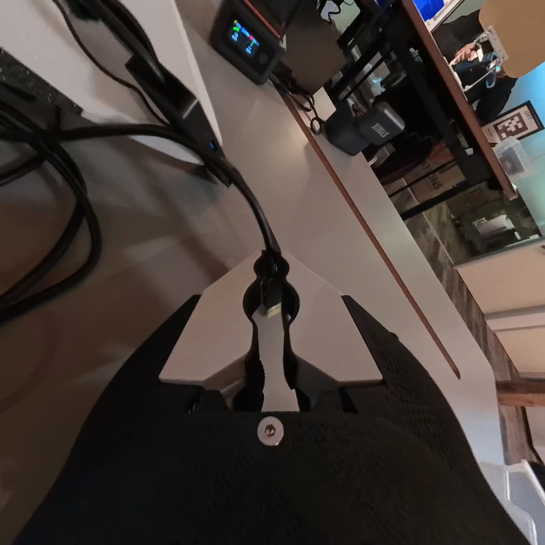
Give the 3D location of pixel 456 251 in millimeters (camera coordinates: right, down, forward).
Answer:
(3090, -350, 3838)

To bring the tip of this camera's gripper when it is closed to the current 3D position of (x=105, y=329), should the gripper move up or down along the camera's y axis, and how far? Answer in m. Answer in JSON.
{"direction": "down", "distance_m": 0.044}

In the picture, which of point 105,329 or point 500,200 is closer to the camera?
point 105,329

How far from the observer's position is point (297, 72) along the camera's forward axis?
0.375 metres

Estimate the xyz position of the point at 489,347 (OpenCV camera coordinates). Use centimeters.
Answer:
(299.1, 102.7, 315.1)

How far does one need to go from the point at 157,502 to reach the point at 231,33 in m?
0.366

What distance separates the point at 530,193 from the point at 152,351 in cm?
411.4

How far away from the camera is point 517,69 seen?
0.959 meters

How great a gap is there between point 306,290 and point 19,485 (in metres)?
0.138

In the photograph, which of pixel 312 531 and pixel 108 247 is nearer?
pixel 312 531

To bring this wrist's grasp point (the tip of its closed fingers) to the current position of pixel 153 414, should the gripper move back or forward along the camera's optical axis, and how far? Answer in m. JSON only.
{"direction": "back", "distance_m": 0.096}

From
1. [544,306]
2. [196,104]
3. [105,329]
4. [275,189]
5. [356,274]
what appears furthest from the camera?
[544,306]

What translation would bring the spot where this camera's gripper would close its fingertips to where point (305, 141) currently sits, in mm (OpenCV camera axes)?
(48, -173, 174)

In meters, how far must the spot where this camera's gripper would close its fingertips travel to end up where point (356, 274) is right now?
0.179

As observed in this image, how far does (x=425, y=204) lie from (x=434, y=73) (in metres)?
0.766

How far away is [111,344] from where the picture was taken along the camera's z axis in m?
0.122

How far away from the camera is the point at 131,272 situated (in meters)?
0.139

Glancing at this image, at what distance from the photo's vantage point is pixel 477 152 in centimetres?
116.0

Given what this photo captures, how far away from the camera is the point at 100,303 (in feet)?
0.409

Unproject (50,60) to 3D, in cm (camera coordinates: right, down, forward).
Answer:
(-8.5, -8.1, 8.7)

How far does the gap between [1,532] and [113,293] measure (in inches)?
3.78

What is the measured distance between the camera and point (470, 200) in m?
3.867

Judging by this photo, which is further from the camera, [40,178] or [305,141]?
[305,141]

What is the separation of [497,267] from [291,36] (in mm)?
4144

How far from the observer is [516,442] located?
8.329 ft

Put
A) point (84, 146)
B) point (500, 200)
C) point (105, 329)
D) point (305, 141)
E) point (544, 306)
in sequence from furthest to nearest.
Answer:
point (500, 200), point (544, 306), point (305, 141), point (84, 146), point (105, 329)

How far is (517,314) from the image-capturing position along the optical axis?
3.234 meters
